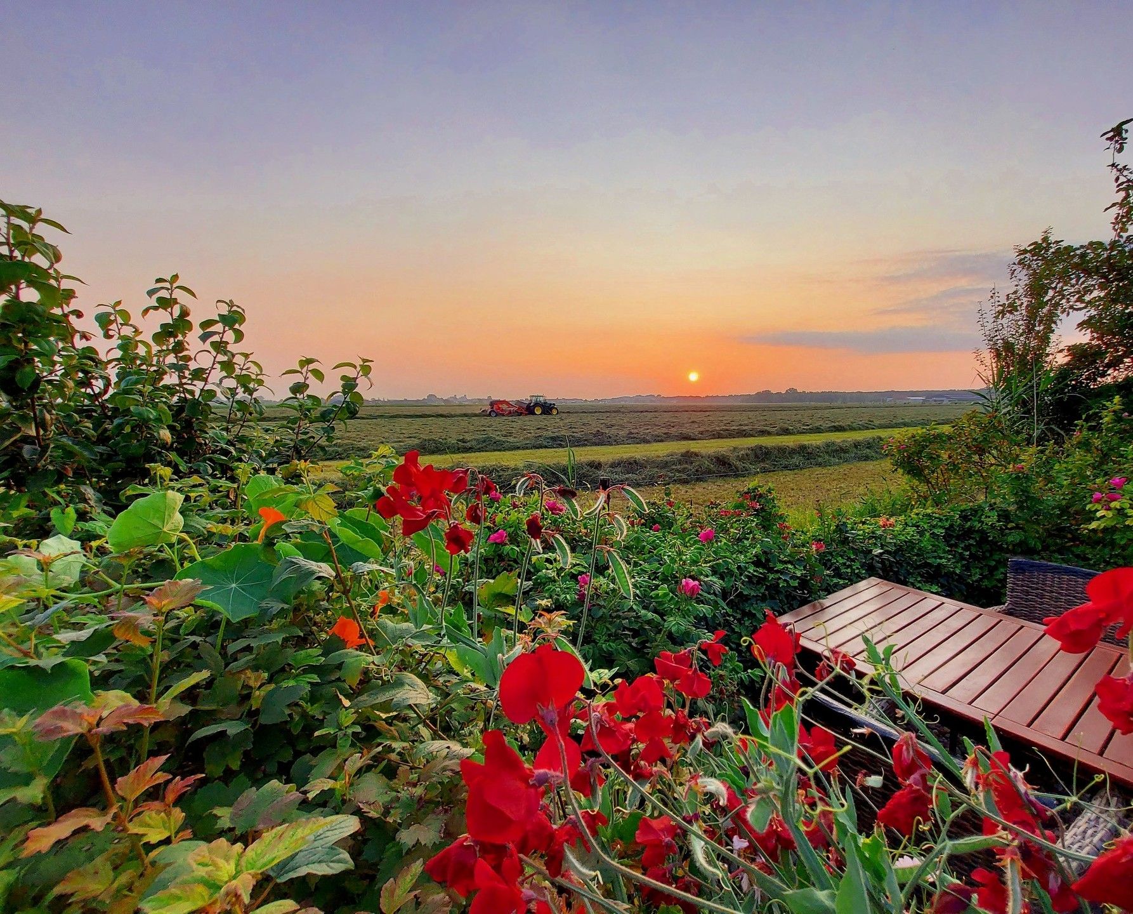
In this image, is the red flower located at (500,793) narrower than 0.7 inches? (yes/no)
No
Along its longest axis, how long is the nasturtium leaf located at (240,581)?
~3.0 inches
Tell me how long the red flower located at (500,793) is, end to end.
~2.0 inches
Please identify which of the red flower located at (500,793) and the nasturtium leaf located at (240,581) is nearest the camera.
The red flower
